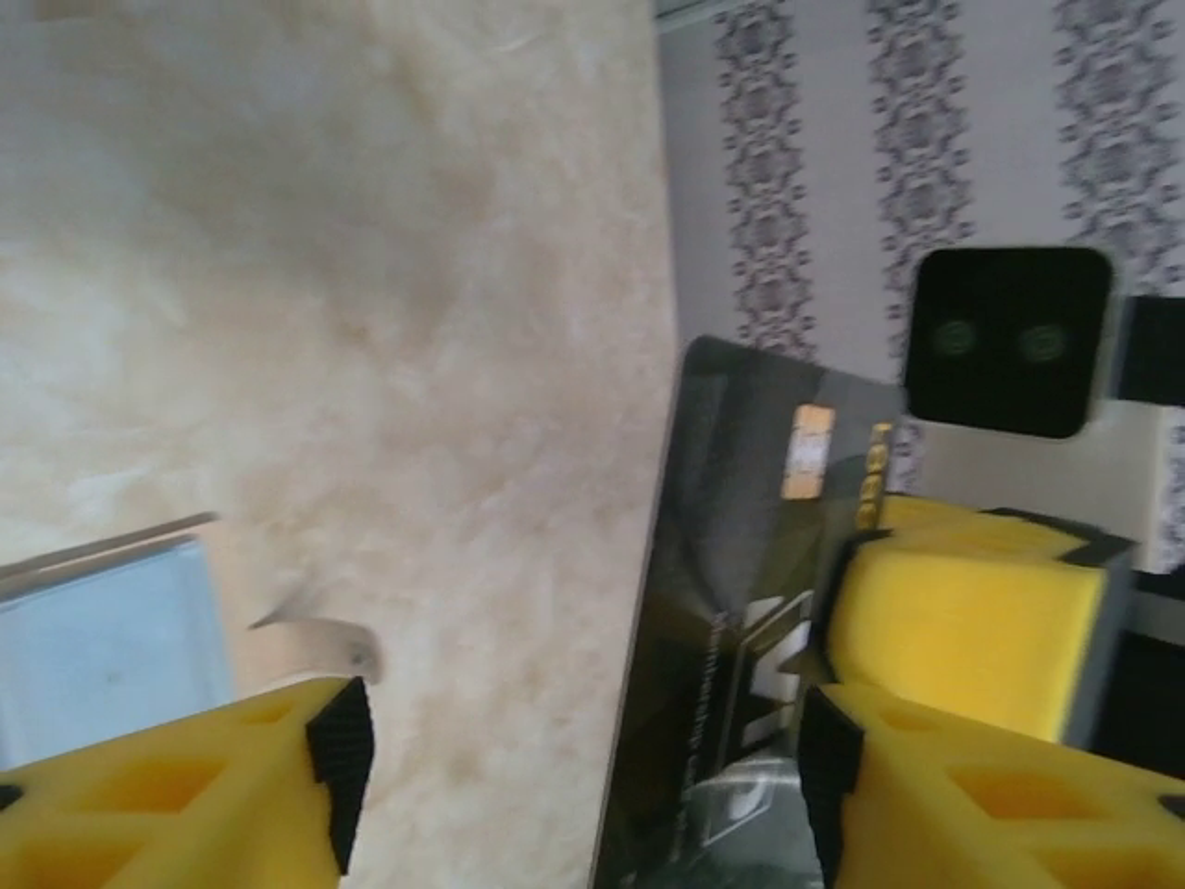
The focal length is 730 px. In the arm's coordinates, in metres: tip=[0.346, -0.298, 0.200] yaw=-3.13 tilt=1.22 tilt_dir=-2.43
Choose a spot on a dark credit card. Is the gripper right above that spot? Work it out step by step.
Dark credit card: at (732, 593)
Spot straight below the gripper: (586, 716)
Offset right in the image ≈ -0.010 m, after correcting for the viewing angle (in raw pixels, the point is right of the landing spot)
Offset up in the image ≈ 0.015 m
Image right, in the arm's axes = (cos(yaw), sin(yaw)) = (cos(-3.13), sin(-3.13)) = (-1.000, -0.012)
Image up, in the arm's axes = (-sin(yaw), cos(yaw)) = (0.012, -1.000)
Move = offset right * image right + offset up * image up = -0.010 * (-1.000, -0.012) + 0.015 * (0.012, -1.000) = (0.010, -0.015) m
Target = tip + move = (0.346, -0.298) + (0.010, -0.015) = (0.356, -0.313) m
Distance to move = sqrt(0.010^2 + (-0.015)^2) = 0.018 m
Lined up (within 0.02 m)? 0.018 < 0.02, so yes
